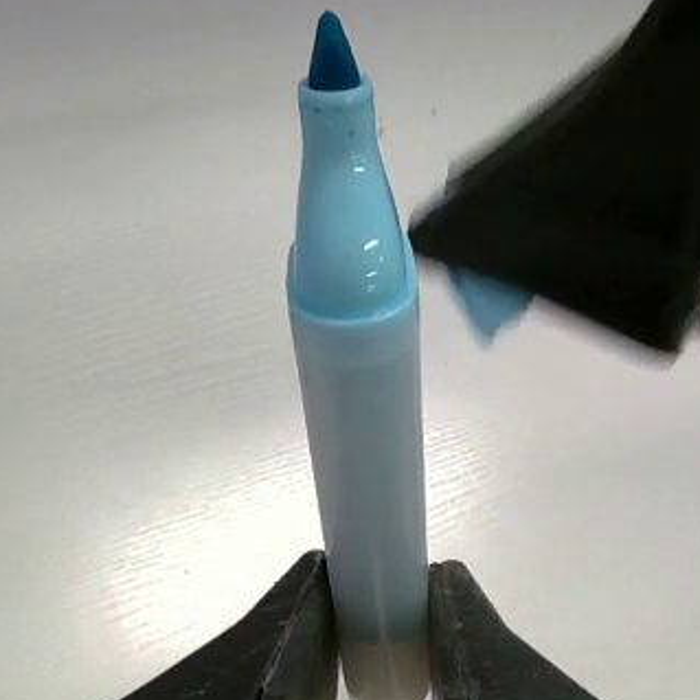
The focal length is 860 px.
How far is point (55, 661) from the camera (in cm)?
35.0
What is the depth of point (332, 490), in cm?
10.7
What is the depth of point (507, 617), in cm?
41.9
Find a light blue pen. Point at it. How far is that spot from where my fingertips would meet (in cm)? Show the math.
Where the fingertips would meet: pixel (385, 573), depth ≈ 14.9 cm
Light blue pen: pixel (352, 271), depth ≈ 8.7 cm
Forward = object depth - fingertip depth = 8.7 - 14.9 = -6.2 cm
Right of the fingertips ≈ -0.1 cm
Down from the fingertips ≈ -3.7 cm
Total distance = √(forward² + right² + down²) = √((-6.2)² + (-0.1)² + (-3.7)²) = 7.2 cm
